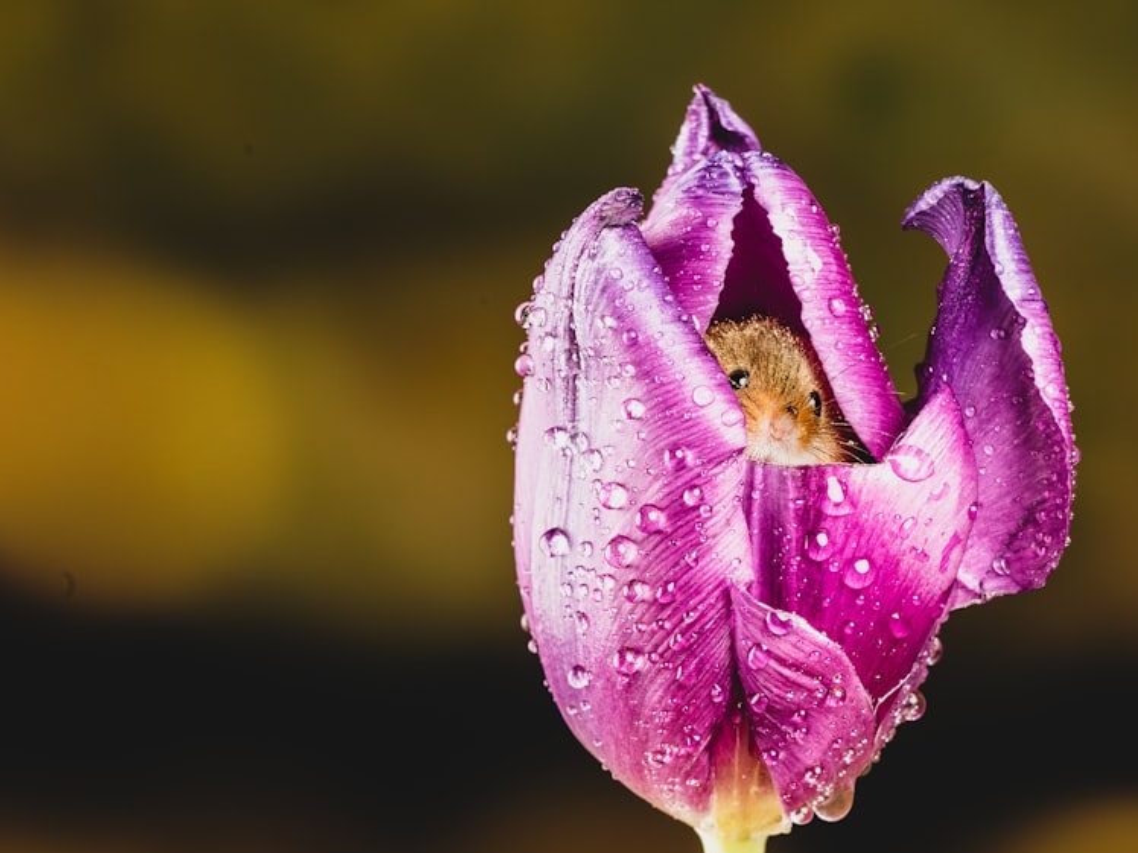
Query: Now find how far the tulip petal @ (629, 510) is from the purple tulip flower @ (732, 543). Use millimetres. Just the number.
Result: 10
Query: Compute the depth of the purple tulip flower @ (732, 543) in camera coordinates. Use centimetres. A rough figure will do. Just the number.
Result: 20
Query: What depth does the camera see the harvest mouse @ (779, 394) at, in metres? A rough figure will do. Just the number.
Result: 0.22
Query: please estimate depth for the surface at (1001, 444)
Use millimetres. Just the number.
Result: 219
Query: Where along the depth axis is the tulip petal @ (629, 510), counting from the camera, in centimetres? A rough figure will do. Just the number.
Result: 20
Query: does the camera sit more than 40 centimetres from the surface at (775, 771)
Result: No
